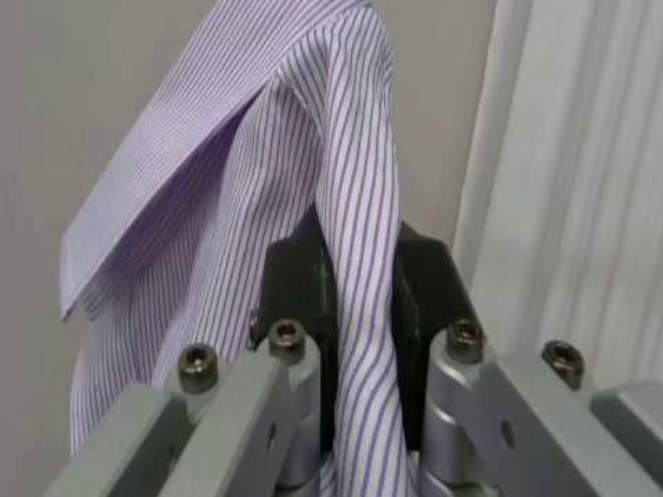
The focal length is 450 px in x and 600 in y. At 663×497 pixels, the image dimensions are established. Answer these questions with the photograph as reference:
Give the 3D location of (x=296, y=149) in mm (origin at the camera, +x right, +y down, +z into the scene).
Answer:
(-12, -24, 145)

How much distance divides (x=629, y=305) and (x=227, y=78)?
0.482m

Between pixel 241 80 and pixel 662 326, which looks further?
pixel 662 326

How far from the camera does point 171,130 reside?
0.540 feet

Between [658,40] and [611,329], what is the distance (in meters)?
0.228

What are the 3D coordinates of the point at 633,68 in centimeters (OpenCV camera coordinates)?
(32.0, -14.4, 49.0)

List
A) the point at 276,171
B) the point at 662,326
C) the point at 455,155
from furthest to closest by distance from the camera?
the point at 455,155 > the point at 662,326 > the point at 276,171

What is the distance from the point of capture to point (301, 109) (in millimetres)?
144

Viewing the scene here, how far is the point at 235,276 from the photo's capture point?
15.0cm

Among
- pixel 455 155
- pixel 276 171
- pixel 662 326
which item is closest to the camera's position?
pixel 276 171

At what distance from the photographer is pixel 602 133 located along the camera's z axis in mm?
510

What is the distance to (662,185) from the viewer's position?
467 millimetres

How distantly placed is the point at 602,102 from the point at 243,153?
0.500 meters

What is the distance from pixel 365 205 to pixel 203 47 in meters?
0.086

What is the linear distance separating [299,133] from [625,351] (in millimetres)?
474

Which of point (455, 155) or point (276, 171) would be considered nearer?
point (276, 171)

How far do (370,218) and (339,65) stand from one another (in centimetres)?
3.9

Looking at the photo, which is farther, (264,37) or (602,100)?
(602,100)

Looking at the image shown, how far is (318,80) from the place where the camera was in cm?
13.8

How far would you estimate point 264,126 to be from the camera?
145 millimetres

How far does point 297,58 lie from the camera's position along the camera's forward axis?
138 mm

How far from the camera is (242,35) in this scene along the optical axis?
15.4cm

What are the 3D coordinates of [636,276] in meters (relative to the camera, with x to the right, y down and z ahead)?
(0.313, 0.022, 0.479)
